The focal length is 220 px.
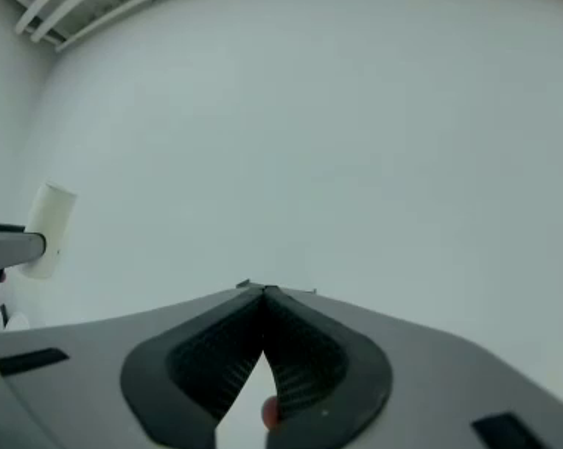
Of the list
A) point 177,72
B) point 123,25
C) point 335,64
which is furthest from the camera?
point 123,25

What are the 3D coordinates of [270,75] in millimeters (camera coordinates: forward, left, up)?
(607, 30, 472)

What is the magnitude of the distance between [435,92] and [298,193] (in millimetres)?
491

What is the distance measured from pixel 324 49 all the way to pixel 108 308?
3.871 feet

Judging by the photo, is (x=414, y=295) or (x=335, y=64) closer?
(x=414, y=295)

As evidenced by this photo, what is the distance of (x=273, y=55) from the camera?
0.611 metres

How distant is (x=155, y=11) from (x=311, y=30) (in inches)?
41.89

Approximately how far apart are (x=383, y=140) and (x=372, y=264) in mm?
308

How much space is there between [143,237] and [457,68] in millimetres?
1129

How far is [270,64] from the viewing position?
0.611m

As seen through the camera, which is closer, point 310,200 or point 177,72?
point 310,200

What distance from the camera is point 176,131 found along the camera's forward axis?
669mm

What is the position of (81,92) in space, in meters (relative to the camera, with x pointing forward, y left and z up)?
(0.878, 1.210, 0.741)

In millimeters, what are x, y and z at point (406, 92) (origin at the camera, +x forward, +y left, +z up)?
(510, -359, 353)

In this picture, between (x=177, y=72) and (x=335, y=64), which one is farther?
(x=177, y=72)

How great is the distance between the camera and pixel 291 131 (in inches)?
22.70

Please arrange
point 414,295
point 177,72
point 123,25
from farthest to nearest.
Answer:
point 123,25
point 177,72
point 414,295

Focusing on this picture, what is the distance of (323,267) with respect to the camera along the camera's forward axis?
1.770 ft

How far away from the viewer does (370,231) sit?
0.519m

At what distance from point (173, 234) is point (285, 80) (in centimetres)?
59.4

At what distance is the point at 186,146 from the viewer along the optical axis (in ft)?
2.139

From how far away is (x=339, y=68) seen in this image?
0.558 meters

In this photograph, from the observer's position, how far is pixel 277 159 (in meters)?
0.579
